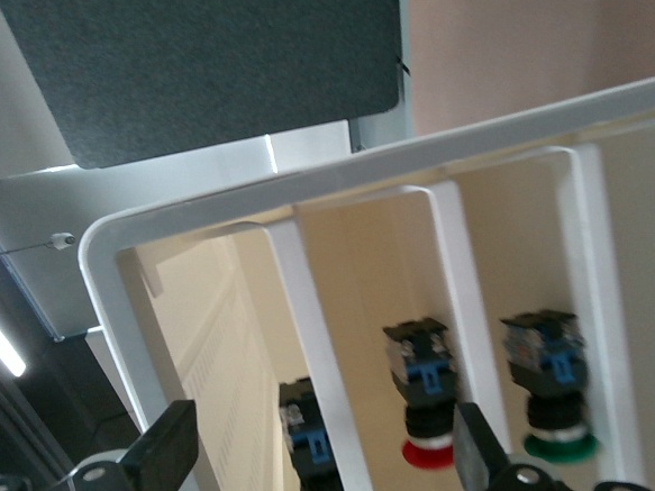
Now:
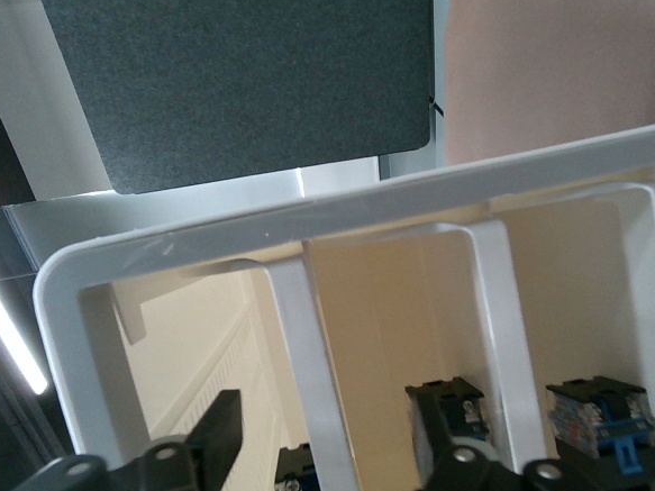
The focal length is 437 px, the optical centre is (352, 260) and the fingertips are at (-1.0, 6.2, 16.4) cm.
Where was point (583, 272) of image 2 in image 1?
[527, 222]
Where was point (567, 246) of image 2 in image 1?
[515, 201]
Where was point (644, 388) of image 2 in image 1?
[575, 314]
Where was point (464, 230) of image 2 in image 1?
[424, 191]
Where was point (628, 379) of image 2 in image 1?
[563, 308]
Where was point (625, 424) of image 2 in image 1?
[561, 344]
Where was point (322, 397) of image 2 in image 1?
[319, 340]
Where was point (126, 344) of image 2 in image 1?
[151, 298]
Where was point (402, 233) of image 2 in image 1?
[374, 195]
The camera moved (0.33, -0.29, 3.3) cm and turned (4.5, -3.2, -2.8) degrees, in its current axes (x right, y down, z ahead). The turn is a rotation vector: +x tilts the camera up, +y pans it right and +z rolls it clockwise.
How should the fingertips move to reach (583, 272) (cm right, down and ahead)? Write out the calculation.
In image 1: (527, 222)
Lens distortion: small
Without the rotation = (527, 222) rotated by (-4.5, 3.2, 2.8) degrees = (556, 265)
Disparity in x = 556 - 583 = -27 px
Pixels from centre = 556 - 352 = 204 px
Depth = (focal length * move right - pixels from centre * move ahead) / disparity = (437 * 0.33 - 204 * 3.3) / (-27) = (144.21 - 673.2) / (-27) = -528.99 / (-27) = 19.6 cm
Right of the camera = (x - centre x) * depth / focal length = (583 - 352) * 19.6 / 437 = 10.4 cm
Down from the camera = (y - centre y) * depth / focal length = (272 - 260) * 19.6 / 437 = 0.5 cm
From the fingertips = (right, down, depth) - fingertips = (10.4, 0.5, 19.6) - (-1.0, 6.2, 16.4) = (11.4, -5.7, 3.2) cm
Would closing now pinch that exact spot? no
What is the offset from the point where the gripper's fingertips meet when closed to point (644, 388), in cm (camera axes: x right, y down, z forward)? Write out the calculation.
In image 1: (575, 314)
Lens distortion: small
Without the rotation = (575, 314) rotated by (-4.5, 3.2, 2.8) degrees = (606, 364)
Disparity in x = 606 - 644 = -38 px
Pixels from centre = 606 - 352 = 254 px
Depth = (focal length * move right - pixels from centre * move ahead) / disparity = (437 * 0.33 - 254 * 3.3) / (-38) = (144.21 - 838.2) / (-38) = -693.99 / (-38) = 18.3 cm
Right of the camera ≈ 12.4 cm
Down from the camera ≈ 5.4 cm
From the fingertips = (right, down, depth) - fingertips = (12.4, 5.4, 18.3) - (-1.0, 6.2, 16.4) = (13.4, -0.8, 1.9) cm
Would closing now pinch that exact spot? no
